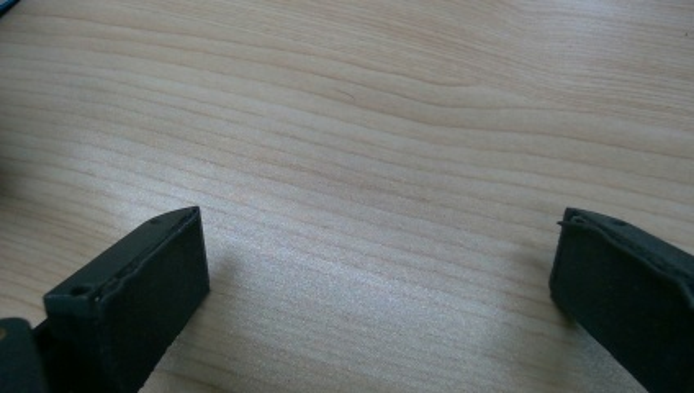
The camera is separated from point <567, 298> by 84mm.
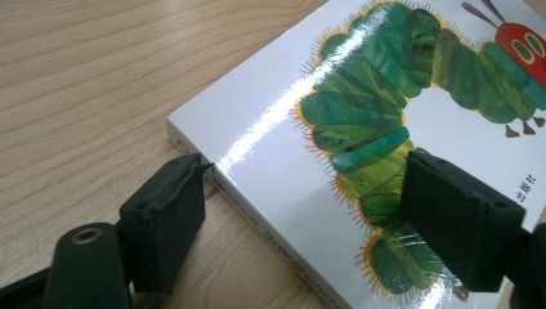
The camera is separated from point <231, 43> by 148mm.
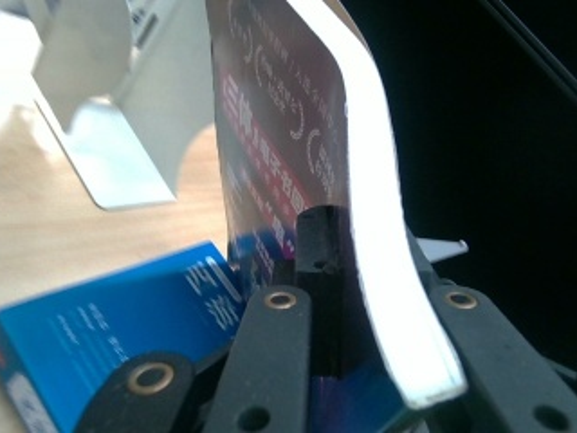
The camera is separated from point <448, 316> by 67mm.
